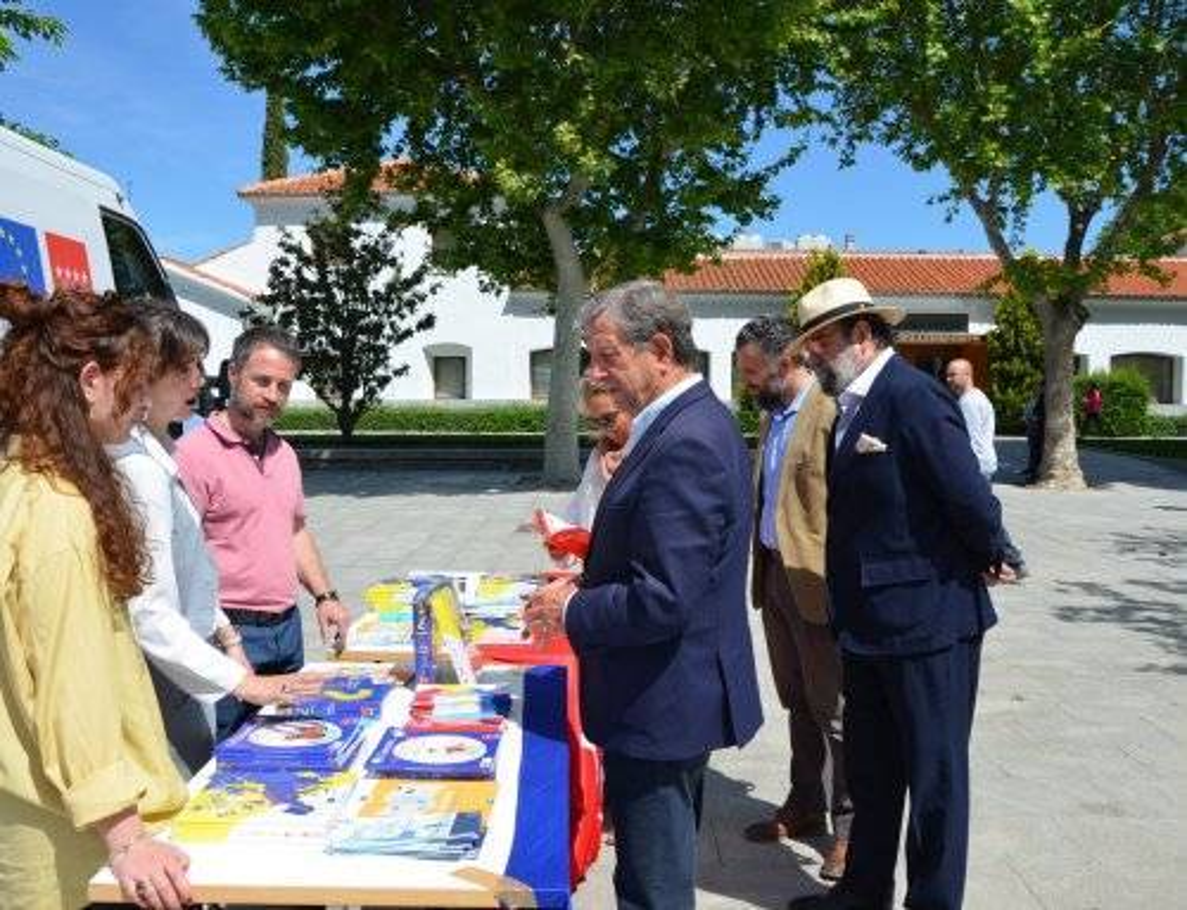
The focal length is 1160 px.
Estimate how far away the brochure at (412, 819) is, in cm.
227.7
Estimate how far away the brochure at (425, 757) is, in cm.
261.8
